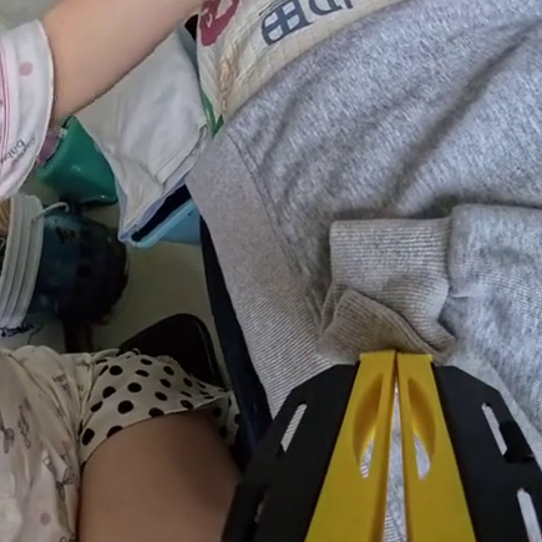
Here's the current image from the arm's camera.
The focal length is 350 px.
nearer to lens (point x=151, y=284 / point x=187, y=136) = point x=187, y=136
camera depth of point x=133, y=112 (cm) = 86
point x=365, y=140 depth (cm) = 32
